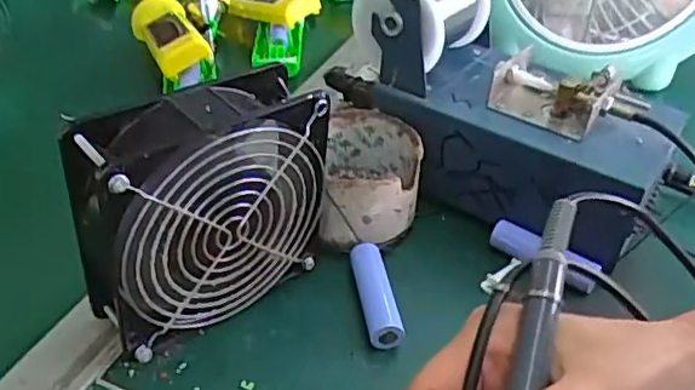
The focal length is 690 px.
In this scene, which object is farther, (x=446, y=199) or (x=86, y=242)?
(x=446, y=199)

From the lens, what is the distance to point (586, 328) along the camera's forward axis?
264 mm

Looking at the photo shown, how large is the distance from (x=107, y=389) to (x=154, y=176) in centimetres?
11.5

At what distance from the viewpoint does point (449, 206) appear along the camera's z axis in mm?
449

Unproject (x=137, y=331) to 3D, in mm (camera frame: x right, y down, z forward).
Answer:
(-103, 67, 336)

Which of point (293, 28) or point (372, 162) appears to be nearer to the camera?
point (372, 162)

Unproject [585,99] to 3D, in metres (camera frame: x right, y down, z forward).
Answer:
(0.148, -0.059, 0.425)

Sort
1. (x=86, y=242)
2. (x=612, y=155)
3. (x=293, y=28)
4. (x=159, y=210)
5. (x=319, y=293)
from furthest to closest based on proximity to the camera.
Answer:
(x=293, y=28), (x=612, y=155), (x=319, y=293), (x=86, y=242), (x=159, y=210)

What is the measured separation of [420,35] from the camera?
431 mm

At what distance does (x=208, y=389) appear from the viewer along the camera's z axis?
12.91 inches

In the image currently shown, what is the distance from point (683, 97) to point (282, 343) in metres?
0.47

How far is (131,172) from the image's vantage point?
275 mm

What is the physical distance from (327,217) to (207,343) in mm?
100

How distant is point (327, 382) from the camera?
34.1 cm

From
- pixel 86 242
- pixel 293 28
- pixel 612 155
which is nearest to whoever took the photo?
pixel 86 242

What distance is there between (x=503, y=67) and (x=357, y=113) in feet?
0.32

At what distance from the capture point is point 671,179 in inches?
17.40

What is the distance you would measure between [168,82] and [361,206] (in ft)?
0.73

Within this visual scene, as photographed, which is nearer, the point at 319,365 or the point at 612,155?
the point at 319,365

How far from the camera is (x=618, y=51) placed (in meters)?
0.59

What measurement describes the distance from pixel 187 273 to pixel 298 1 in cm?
35.7

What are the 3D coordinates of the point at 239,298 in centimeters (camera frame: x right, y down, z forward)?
(-5.7, 5.4, 36.0)

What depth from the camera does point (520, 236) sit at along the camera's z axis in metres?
0.42
